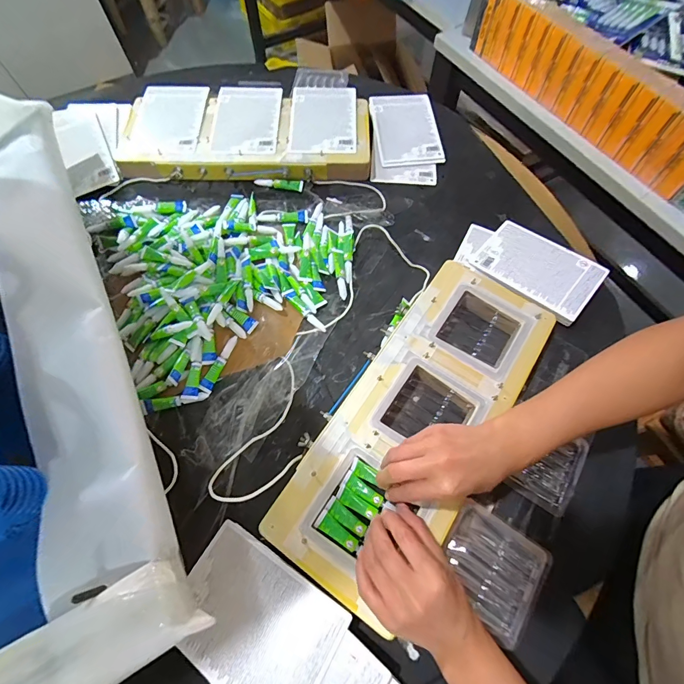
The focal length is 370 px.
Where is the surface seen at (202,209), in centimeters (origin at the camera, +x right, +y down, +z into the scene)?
(-23.4, -22.3, 62.3)

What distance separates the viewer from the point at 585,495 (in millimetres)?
436

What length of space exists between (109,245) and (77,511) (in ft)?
1.385

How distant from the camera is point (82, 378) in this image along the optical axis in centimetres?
35.5

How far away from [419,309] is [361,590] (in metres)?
0.327

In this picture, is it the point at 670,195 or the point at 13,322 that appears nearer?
the point at 13,322

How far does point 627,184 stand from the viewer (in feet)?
2.116

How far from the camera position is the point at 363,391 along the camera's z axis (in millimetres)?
451

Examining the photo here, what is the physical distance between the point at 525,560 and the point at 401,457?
0.195 metres

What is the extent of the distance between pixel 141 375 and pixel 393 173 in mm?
521

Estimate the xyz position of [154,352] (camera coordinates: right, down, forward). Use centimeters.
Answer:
(-24.9, 1.4, 49.1)

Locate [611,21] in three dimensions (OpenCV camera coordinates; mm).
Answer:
(553, -657, 759)

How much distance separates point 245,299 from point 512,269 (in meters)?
0.398

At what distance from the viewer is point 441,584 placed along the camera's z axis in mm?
309

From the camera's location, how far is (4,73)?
1.689 meters

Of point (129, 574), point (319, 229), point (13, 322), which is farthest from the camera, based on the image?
point (319, 229)

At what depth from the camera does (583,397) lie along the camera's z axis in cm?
35.5

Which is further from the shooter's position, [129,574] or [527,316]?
[527,316]

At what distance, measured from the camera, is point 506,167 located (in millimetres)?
679

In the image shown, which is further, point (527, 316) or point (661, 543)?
point (527, 316)

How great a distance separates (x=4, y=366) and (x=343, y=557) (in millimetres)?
368

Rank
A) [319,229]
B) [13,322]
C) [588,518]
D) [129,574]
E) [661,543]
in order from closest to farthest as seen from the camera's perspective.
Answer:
[129,574] → [13,322] → [661,543] → [588,518] → [319,229]

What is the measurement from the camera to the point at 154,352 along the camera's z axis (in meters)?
0.491
